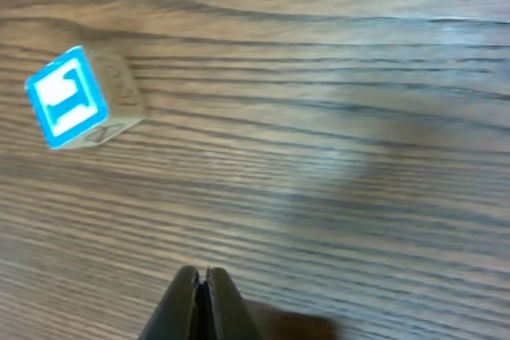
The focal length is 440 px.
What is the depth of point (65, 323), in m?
0.205
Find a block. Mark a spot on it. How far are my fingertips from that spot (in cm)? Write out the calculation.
Where the fingertips would meet: pixel (199, 291), depth ≈ 9.5 cm
Block: pixel (84, 92), depth ≈ 15.9 cm
Ahead = object depth − fingertip depth = 15.9 − 9.5 = 6.4 cm
Right of the fingertips ≈ -4.2 cm
Down from the fingertips ≈ -4.9 cm
Total distance = √(ahead² + right² + down²) = √(6.4² + (-4.2)² + (-4.9)²) = 9.1 cm
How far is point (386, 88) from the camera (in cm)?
14.7
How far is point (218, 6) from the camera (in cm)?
17.0
